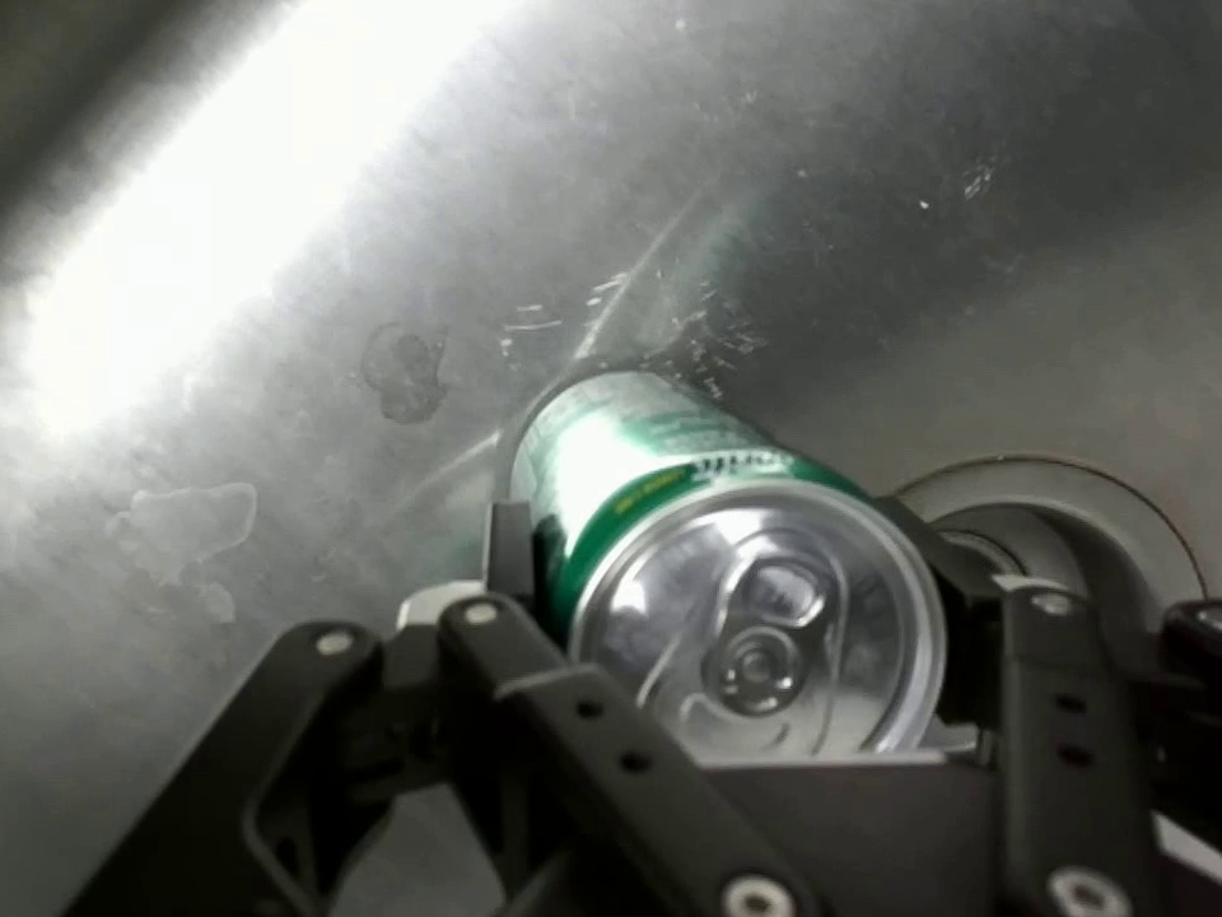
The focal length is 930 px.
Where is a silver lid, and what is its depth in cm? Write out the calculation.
Pixel: (756, 615)
Endpoints: (574, 629), (940, 610)
Size in the image = sqrt((940 - 574)^2 + (629 - 610)^2) = 366 px
Real size: about 5.3 cm
Distance = focal length * real size / size in the image = 930 * 5.3 / 366 = 13.5 cm
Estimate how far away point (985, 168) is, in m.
0.218
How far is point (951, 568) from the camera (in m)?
0.138
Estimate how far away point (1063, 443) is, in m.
0.235
